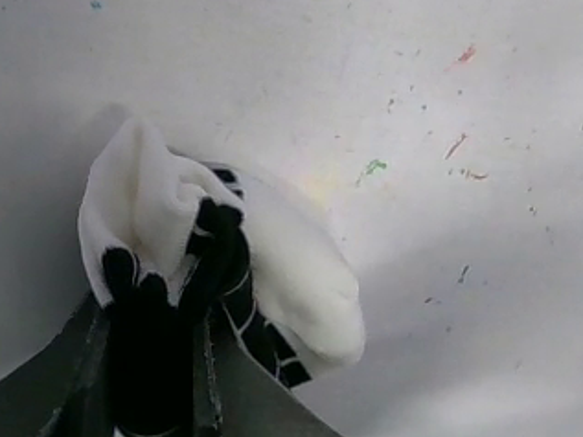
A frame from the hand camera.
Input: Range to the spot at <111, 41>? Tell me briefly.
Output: The z-distance from the camera to the spot at <111, 41> is 14 centimeters.
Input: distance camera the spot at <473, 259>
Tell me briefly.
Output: The distance from the camera to the spot at <473, 259> is 25 centimeters.
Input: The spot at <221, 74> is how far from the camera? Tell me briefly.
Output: The z-distance from the camera to the spot at <221, 74> is 16 centimeters.
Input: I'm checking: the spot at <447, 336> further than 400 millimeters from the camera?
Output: no
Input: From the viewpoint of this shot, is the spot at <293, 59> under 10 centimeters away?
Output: no
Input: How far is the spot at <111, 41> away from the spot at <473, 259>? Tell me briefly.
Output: The 3D distance between the spot at <111, 41> and the spot at <473, 259> comes to 15 centimeters.
